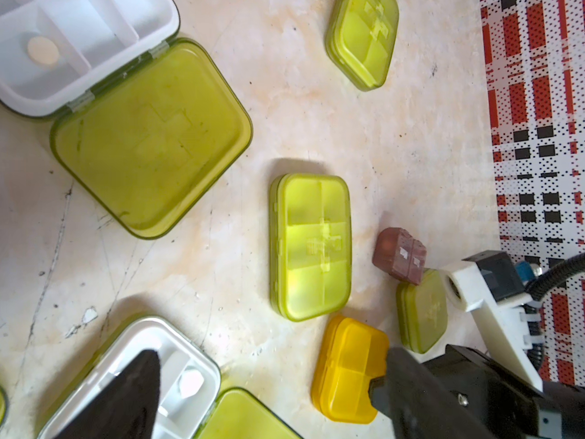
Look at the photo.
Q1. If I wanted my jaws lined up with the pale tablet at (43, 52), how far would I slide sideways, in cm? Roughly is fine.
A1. left: 10cm

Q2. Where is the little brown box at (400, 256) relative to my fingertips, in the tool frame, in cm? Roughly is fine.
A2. right: 12cm, down: 9cm, forward: 16cm

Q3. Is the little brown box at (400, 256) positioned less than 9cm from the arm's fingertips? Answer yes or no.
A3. no

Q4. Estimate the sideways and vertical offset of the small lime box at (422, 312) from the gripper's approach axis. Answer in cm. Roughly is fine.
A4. right: 16cm, down: 15cm

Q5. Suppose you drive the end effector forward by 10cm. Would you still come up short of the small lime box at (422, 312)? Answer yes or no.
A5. yes

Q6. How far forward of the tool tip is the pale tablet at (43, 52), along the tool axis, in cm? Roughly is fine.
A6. 8cm

